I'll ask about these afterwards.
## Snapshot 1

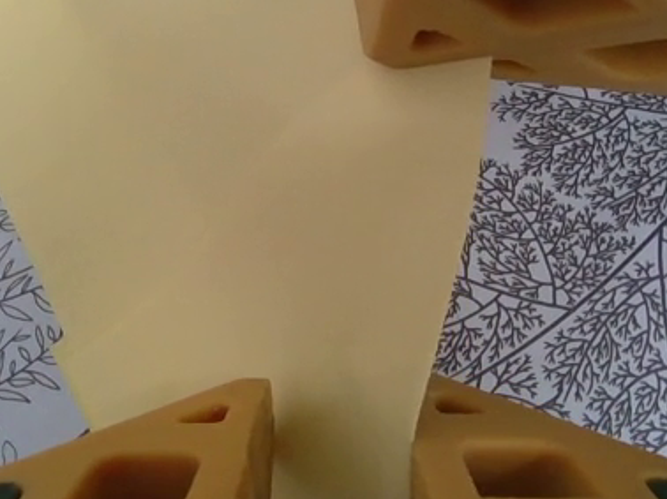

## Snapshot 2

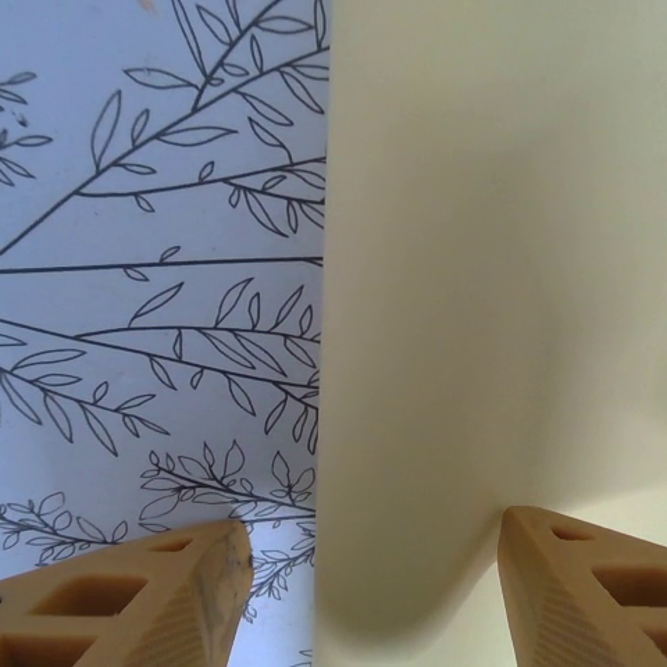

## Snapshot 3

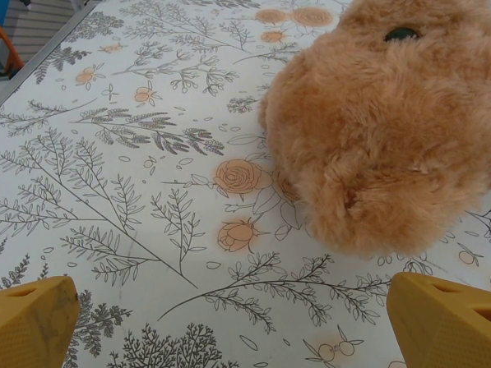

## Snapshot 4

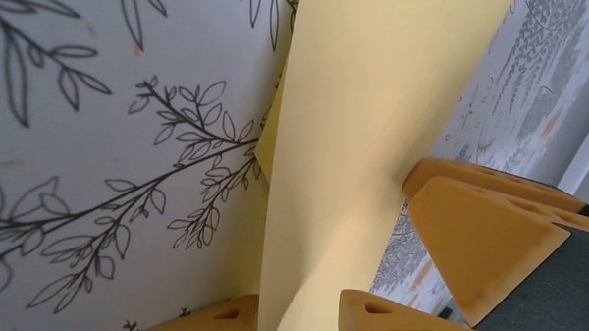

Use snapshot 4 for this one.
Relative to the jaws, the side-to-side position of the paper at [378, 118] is two centimetres to the right.
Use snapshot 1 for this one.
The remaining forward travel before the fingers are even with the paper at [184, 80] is four centimetres.
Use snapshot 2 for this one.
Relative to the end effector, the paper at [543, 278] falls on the right.
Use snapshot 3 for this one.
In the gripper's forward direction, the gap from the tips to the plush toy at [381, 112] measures five centimetres.
